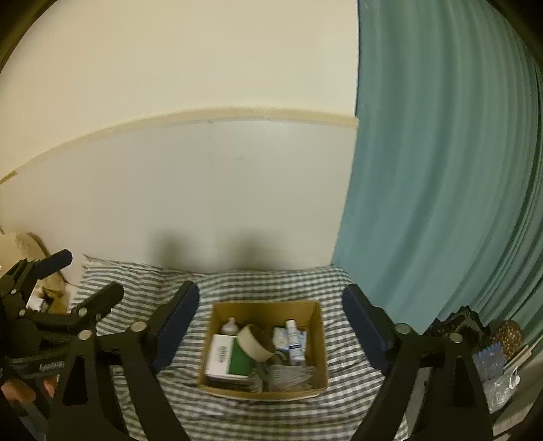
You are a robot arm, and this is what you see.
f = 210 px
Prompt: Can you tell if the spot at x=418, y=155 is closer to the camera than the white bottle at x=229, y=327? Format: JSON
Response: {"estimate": false}

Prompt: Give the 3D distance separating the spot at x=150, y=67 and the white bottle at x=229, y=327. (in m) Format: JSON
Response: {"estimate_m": 0.591}

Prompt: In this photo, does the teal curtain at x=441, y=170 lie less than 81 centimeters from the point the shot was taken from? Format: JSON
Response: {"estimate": true}

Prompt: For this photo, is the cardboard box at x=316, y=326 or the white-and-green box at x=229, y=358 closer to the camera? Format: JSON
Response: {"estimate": "white-and-green box"}

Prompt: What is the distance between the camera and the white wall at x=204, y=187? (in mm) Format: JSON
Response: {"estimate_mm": 464}

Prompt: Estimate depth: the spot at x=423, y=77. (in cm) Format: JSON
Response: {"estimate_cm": 36.5}

